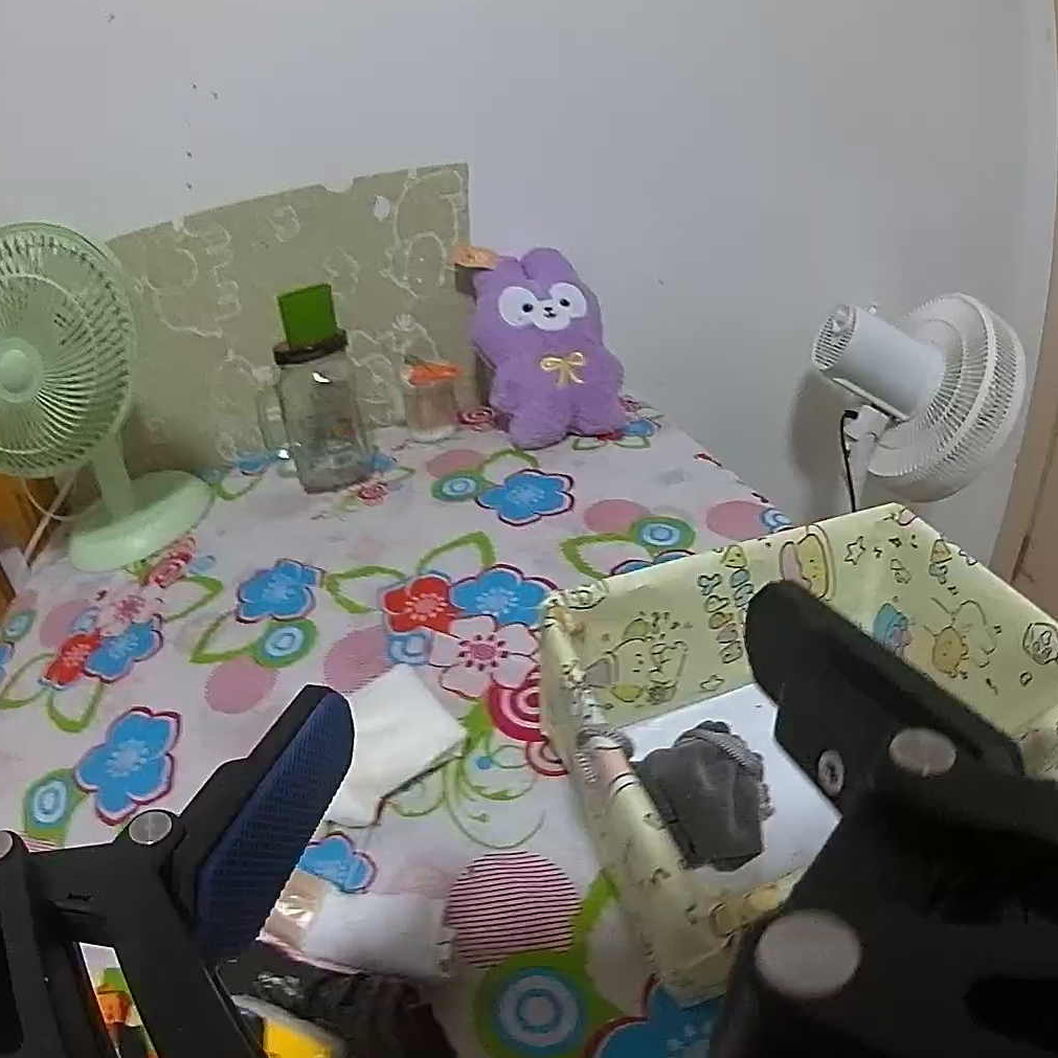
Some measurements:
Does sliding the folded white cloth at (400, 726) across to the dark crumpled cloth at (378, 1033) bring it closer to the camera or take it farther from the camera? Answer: Closer
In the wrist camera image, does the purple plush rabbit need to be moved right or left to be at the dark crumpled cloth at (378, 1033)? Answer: Left
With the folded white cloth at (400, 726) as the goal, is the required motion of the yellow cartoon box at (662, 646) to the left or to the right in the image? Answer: Left
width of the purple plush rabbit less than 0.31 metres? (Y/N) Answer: Y
